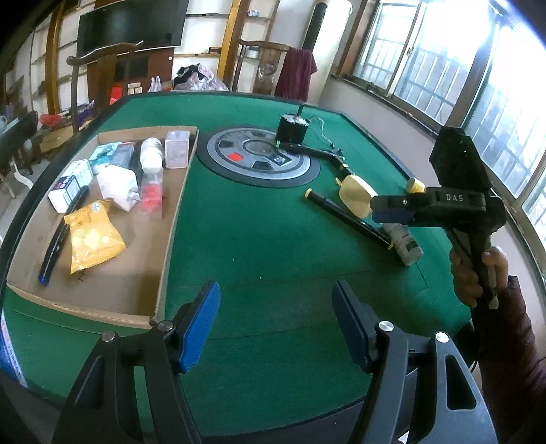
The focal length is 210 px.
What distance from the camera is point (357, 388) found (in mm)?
142

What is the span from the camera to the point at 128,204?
0.19m

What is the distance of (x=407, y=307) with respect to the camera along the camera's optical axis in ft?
0.69

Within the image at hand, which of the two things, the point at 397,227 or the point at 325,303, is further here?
the point at 397,227

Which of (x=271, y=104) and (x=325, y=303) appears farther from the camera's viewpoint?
(x=271, y=104)

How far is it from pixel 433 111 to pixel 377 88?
0.52m

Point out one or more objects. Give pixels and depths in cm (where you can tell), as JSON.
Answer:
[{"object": "yellow snack bag", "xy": [91, 239]}, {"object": "pen", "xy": [344, 218], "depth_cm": 27.9}, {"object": "cardboard tray", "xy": [173, 218]}, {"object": "black motor", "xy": [294, 128], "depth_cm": 36.0}, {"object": "yellow cap", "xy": [414, 186], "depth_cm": 37.3}, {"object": "round grey disc", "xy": [259, 156], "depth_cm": 33.8}]

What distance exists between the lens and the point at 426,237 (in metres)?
0.32

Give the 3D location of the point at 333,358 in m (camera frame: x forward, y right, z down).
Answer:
(0.160, 0.054, 0.115)

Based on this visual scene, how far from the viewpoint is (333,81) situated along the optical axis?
161.5 cm

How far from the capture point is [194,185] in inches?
10.28

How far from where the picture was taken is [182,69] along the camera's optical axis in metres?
1.33

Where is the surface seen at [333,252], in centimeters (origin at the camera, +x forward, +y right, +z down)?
(24.2, 7.1, 2.4)

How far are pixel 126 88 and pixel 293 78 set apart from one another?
0.96m

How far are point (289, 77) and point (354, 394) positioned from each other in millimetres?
1407

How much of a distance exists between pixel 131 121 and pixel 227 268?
45.0 centimetres

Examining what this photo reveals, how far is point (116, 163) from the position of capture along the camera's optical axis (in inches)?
8.28

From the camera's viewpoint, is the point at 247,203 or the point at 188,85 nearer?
the point at 247,203
